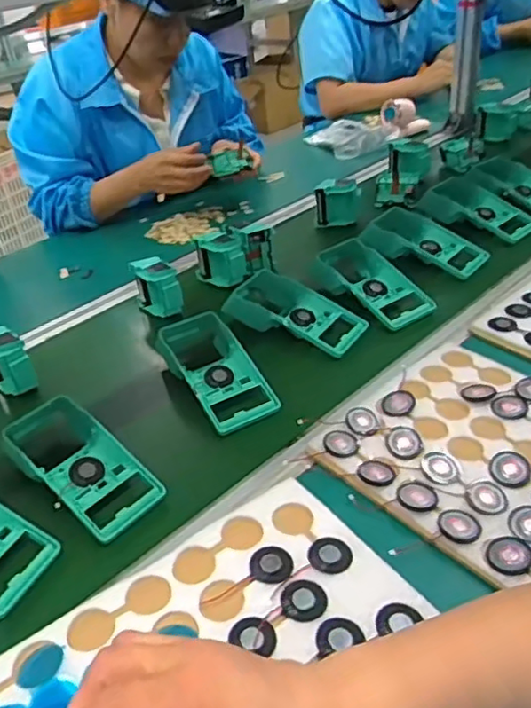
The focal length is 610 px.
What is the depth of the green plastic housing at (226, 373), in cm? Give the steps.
Edge pixels: (178, 321), (253, 423)
Physical span ≈ 15.3 cm
Span in pixels = √((253 - 178)² + (423 - 321)²) = 127 px
Depth = focal length · physical span / span in pixels = 610 · 15.3 / 127 = 73.5 cm
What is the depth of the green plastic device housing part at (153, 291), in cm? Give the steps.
Edge pixels: (150, 257), (166, 318)
Physical span ≈ 9.1 cm
Span in pixels = √((166 - 150)² + (318 - 257)²) = 63 px
Depth = focal length · physical span / span in pixels = 610 · 9.1 / 63 = 88.1 cm
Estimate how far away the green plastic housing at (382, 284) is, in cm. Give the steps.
Edge pixels: (322, 251), (424, 317)
Physical span ≈ 17.0 cm
Span in pixels = √((424 - 322)² + (317 - 251)²) = 121 px
Depth = focal length · physical span / span in pixels = 610 · 17.0 / 121 = 85.7 cm
